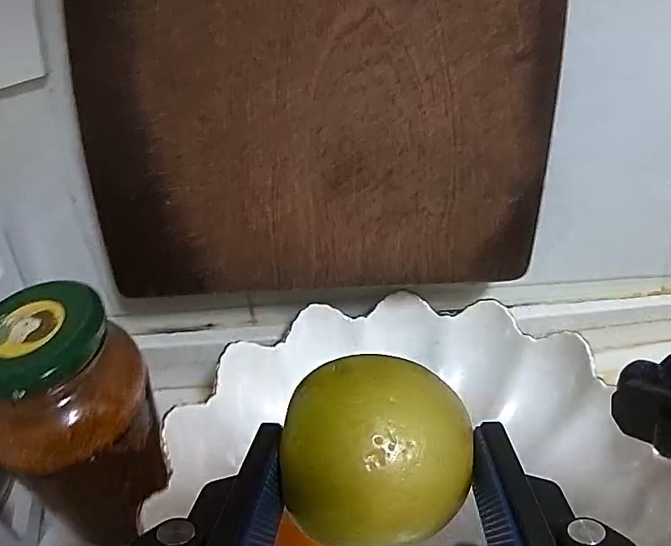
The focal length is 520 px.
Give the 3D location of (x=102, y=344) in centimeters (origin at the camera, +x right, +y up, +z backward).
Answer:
(-11.3, -3.3, -23.0)

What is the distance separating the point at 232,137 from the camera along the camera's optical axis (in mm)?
267

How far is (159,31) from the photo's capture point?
23.3cm

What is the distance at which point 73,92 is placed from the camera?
27.0cm

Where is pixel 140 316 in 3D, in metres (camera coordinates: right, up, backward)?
(-0.147, -0.031, -0.368)

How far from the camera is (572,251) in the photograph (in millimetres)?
357

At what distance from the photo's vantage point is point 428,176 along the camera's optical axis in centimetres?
28.4

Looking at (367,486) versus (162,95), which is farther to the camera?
(162,95)

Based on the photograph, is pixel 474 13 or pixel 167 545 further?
pixel 474 13

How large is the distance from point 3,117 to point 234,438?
9.94 inches

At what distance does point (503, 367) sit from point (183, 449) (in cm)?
21.4

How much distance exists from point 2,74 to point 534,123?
0.320 m

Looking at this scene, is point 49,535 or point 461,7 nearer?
point 461,7

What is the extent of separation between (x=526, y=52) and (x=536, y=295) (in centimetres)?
19.9

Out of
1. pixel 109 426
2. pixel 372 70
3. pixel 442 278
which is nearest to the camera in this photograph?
pixel 109 426

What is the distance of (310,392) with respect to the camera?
11.3cm

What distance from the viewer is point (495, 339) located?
0.339m

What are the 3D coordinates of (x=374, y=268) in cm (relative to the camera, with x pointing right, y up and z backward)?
(2.4, 0.3, -31.5)

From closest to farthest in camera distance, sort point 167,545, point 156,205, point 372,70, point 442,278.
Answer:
point 167,545, point 372,70, point 156,205, point 442,278

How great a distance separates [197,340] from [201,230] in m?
0.105

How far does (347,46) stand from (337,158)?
0.062m

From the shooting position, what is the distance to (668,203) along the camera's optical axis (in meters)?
0.337

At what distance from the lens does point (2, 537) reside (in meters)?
0.218
